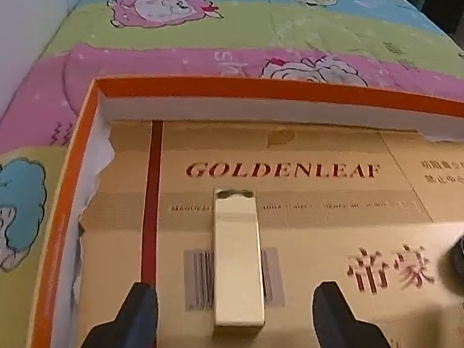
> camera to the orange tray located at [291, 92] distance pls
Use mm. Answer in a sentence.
The orange tray located at [291, 92] lies at roughly 218 mm from the camera.
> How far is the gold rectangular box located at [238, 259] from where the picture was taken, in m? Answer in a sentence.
Measured from the camera, the gold rectangular box located at [238, 259] is 0.140 m away.
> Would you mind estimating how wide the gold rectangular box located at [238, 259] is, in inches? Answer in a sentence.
For the gold rectangular box located at [238, 259], the width is 0.7 in.
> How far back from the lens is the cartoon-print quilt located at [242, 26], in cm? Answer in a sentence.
The cartoon-print quilt located at [242, 26] appears at a camera distance of 33.8 cm.
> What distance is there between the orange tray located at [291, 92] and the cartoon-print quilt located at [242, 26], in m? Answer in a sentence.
The straight-line distance between the orange tray located at [291, 92] and the cartoon-print quilt located at [242, 26] is 0.160 m.
